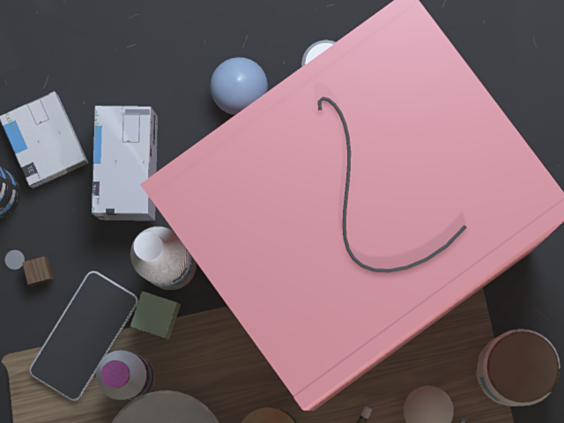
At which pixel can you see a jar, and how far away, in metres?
(518, 368), 1.959 metres

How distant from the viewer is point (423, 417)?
6.731 ft

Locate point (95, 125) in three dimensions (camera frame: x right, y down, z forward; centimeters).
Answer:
(-21.2, -9.8, 208.3)

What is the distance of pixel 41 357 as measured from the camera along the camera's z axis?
212.3cm

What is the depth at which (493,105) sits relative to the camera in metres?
1.715

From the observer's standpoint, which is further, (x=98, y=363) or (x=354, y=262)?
(x=98, y=363)

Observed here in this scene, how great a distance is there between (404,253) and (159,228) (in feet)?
1.261

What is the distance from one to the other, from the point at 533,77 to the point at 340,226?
52.7 centimetres

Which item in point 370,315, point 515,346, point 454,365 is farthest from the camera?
point 454,365

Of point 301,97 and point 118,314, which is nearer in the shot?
point 301,97

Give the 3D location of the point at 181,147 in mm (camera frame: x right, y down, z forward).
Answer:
(-118, -75, 2153)

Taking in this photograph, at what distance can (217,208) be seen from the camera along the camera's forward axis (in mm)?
1715

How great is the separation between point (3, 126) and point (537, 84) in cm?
62.5

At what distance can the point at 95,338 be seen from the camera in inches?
83.59

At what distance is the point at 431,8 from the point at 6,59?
50.6 centimetres

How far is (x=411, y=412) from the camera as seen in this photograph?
206.0cm

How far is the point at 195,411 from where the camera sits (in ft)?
6.865

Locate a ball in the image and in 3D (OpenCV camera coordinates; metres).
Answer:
(237,85), at (-0.051, -0.144, 2.091)

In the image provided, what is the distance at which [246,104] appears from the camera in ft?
6.895
